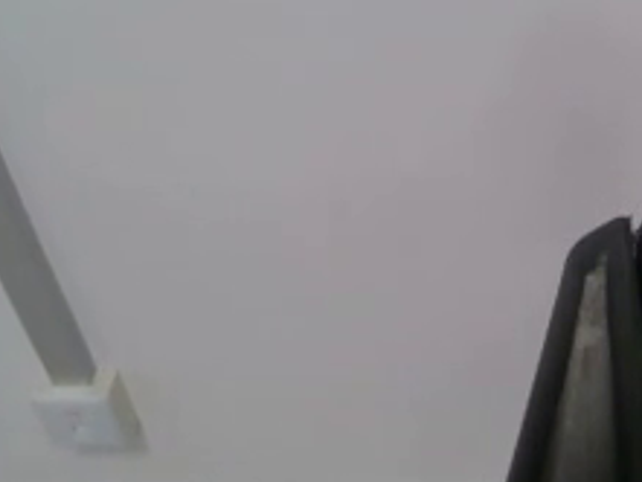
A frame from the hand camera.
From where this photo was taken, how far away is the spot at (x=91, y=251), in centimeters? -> 71 cm
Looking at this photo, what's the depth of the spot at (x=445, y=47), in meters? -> 0.56 m
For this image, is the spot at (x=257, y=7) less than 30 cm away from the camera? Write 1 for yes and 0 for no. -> 0
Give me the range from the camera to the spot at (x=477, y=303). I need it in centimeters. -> 69 cm
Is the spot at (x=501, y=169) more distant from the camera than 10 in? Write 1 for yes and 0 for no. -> 1
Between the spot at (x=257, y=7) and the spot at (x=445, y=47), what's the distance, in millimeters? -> 107 mm
